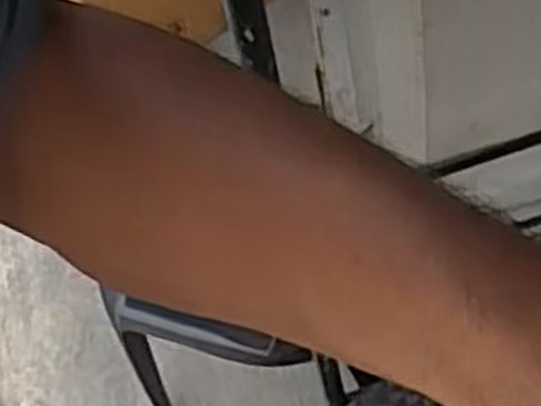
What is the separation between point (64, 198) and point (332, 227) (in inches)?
4.67

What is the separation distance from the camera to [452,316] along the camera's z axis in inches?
8.38

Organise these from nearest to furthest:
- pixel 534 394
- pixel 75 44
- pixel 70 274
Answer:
pixel 534 394 < pixel 75 44 < pixel 70 274

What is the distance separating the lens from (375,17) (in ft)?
1.93

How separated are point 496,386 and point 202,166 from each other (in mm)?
113

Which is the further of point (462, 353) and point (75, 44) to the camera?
point (75, 44)

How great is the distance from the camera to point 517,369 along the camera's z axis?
0.644 ft

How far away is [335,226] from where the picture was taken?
0.25 metres

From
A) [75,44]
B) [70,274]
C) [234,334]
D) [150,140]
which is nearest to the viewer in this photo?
[150,140]

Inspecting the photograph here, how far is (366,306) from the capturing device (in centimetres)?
24.3

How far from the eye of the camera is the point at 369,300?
0.790 feet

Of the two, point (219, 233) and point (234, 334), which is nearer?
point (219, 233)

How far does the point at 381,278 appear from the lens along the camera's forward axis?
0.23 m

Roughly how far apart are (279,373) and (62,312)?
43.9 centimetres

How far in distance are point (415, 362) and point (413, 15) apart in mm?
389

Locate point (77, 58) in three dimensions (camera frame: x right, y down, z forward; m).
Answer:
(-0.062, -0.046, 0.328)

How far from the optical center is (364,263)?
0.24m

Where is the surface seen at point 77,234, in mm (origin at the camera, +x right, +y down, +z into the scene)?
(-64, 11, 334)

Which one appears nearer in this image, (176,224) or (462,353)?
(462,353)

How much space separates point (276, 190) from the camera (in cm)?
26.4

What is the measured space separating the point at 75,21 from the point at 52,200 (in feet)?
0.20

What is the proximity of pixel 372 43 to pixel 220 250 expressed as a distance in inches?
13.95

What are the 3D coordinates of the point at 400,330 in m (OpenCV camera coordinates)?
(0.031, 0.031, 0.235)
